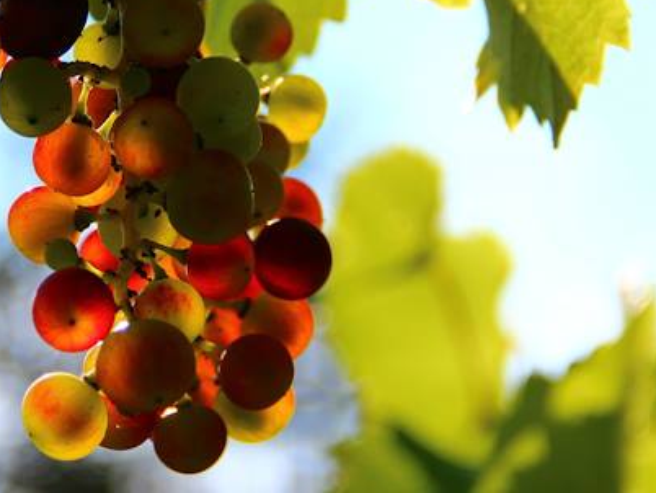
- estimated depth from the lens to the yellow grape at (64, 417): 30.0 centimeters
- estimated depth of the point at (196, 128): 30.2 centimeters
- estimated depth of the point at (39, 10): 29.0 centimeters
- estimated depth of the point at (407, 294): 38.5 centimeters
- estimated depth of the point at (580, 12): 35.3 centimeters
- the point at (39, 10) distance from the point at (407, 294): 12.2 centimeters
